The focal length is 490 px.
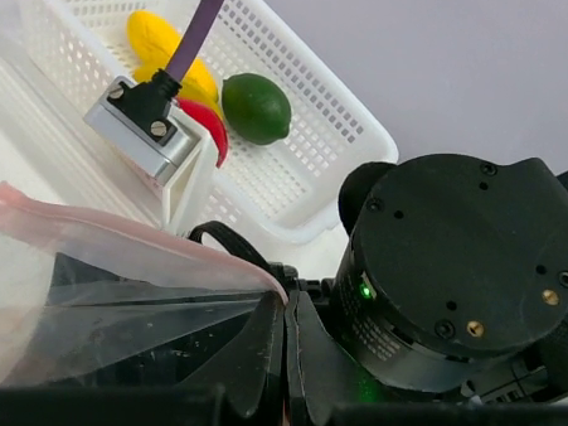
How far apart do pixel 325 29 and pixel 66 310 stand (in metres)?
0.631

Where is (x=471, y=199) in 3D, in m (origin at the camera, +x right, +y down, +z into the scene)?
(0.048, -0.003, 0.127)

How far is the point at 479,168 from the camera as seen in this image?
13.1 cm

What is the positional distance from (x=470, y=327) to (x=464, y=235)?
0.023m

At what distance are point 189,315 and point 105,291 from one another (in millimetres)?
27

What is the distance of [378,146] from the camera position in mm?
537

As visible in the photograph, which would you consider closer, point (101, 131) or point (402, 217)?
point (402, 217)

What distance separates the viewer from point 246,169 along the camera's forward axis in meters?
0.538

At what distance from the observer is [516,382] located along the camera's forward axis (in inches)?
7.06

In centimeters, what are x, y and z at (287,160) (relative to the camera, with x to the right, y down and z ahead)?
(0.4, -6.1, 58.5)

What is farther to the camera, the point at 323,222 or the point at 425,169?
the point at 323,222

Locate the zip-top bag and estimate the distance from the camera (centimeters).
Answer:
(112, 298), 14.4 centimeters

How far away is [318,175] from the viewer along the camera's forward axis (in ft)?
1.898

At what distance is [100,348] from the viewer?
140 millimetres

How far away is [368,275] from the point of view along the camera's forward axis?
0.386ft

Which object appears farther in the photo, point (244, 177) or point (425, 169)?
point (244, 177)

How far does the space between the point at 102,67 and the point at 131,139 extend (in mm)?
233

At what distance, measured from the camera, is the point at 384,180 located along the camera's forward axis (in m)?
0.130
